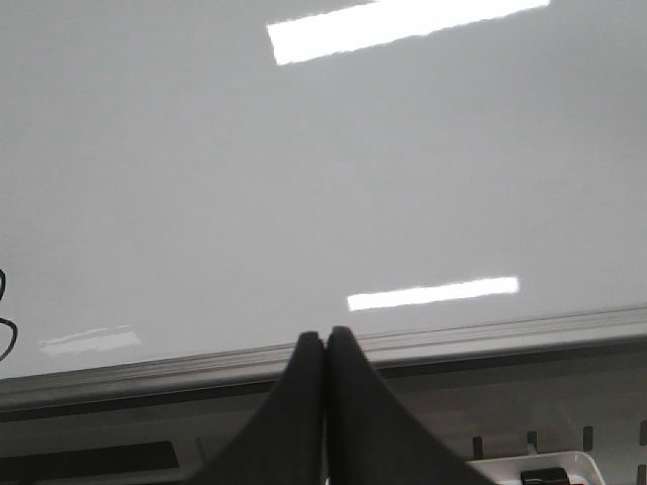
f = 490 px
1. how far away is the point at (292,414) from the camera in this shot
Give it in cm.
7.9cm
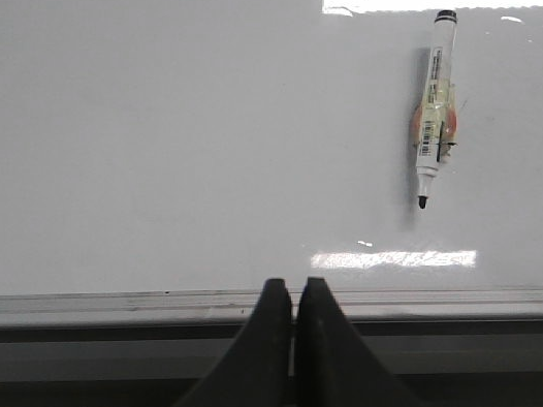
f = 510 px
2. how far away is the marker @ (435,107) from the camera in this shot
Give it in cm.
32.9cm
